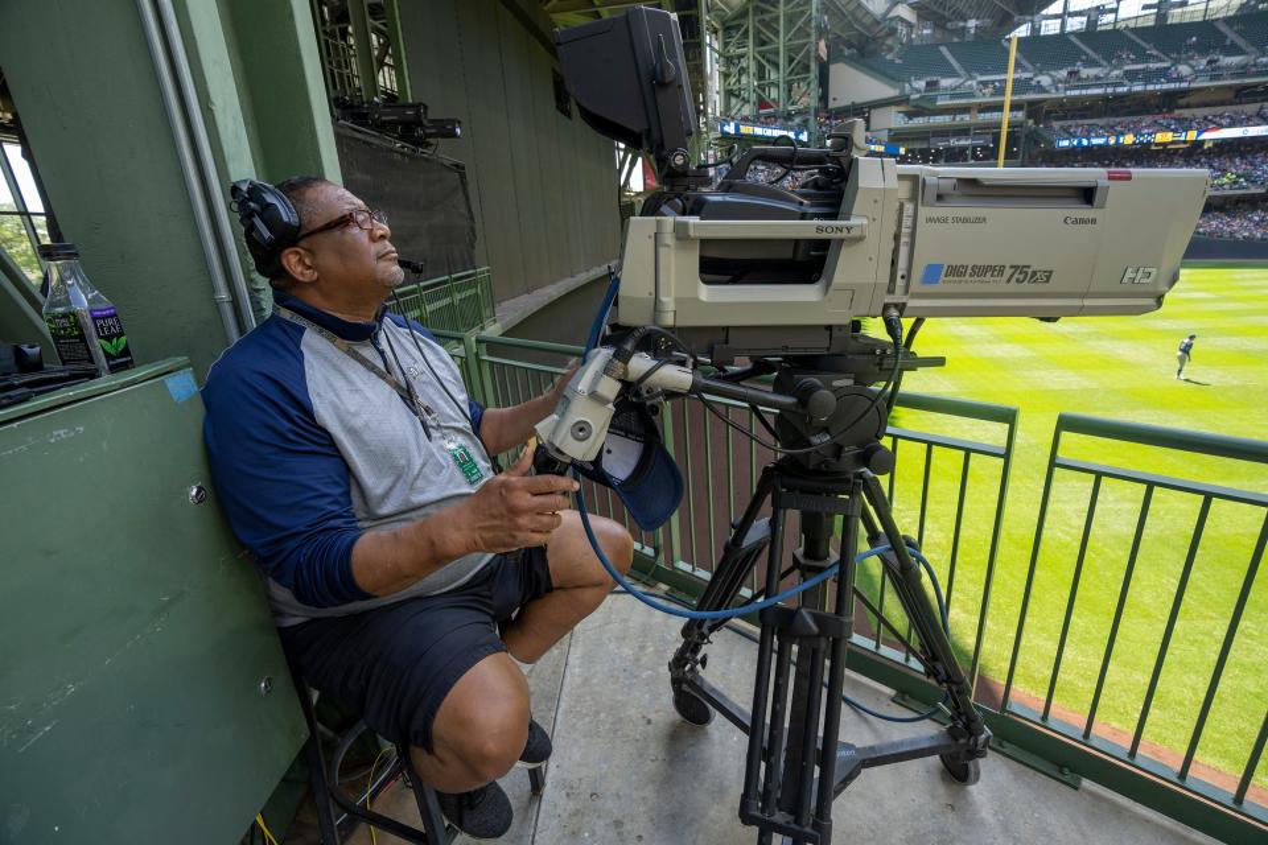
1. Tell me the distance from the viewpoint to the blue baseball cap at (637, 466). (Unit: mm)
Close to 1110 mm.
2. Give me the direct distance from the pure leaf bottle at (82, 316) to the lanyard at (365, 363). (Unit: mm)
About 391 mm apart.
3. Camera-to-lanyard range in mm?
It's 1224 mm away.
4. Find the depth of the pure leaf bottle at (82, 316). (Unit: mm)
Estimated at 1026 mm.
5. What's the range from the camera to point (324, 417) in mm?
Estimated at 1106 mm.
6. What's farther from the viewpoint: point (970, 185) or point (477, 668)?
Point (477, 668) is more distant.
7. Point (447, 540) — depth in mm?
I'd say 986 mm.
8. how far apart point (324, 417) and the blue baseball cap at (637, 466)
(Unit: mm)
~493 mm
